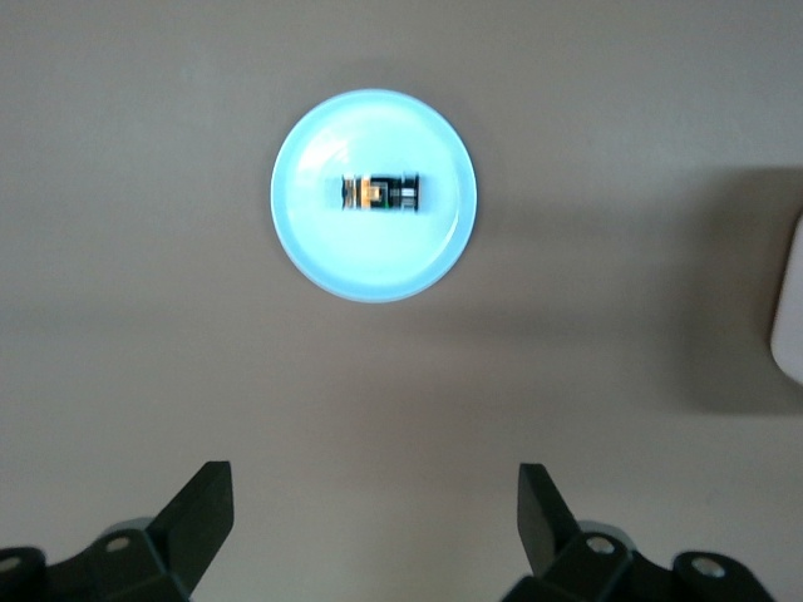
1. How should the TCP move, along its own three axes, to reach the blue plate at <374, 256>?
2.0 cm to the left, 8.3 cm up, 31.1 cm forward
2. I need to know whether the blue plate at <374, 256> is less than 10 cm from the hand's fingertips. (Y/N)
N
